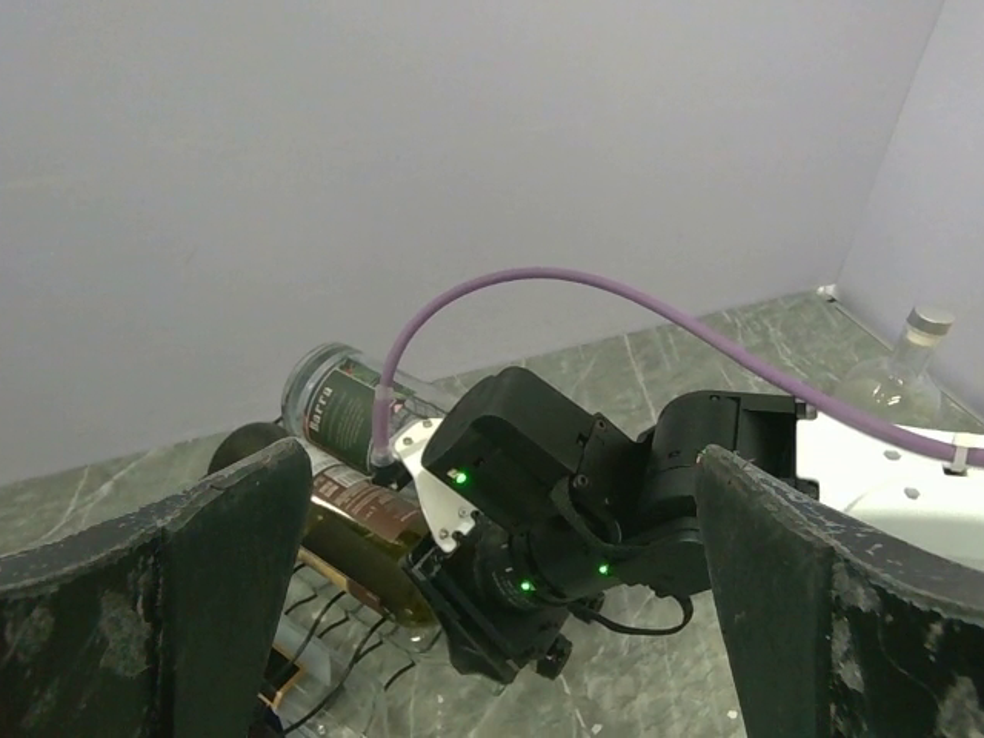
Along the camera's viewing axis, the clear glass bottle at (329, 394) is fifty-four centimetres out.
